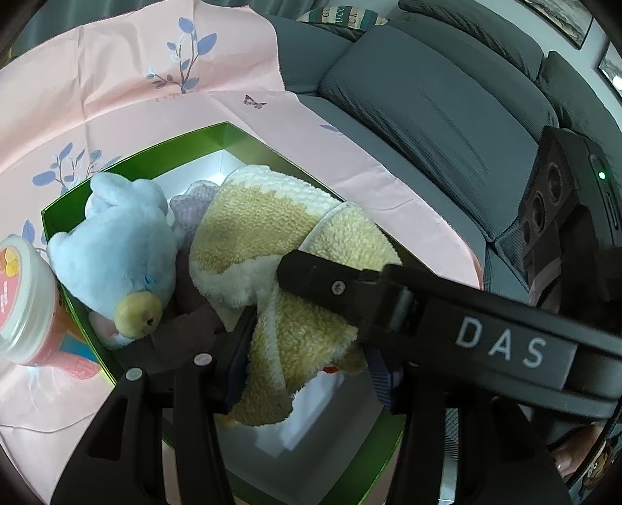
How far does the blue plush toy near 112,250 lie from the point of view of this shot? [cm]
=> It's about 7.8 cm away.
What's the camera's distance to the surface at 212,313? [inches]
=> About 4.5 in.
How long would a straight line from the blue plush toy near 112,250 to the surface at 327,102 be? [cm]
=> Close to 70.1 cm.
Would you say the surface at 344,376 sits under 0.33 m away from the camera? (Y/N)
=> Y
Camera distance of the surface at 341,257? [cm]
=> Around 10.5 cm.
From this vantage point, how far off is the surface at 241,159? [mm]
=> Its depth is about 229 mm.
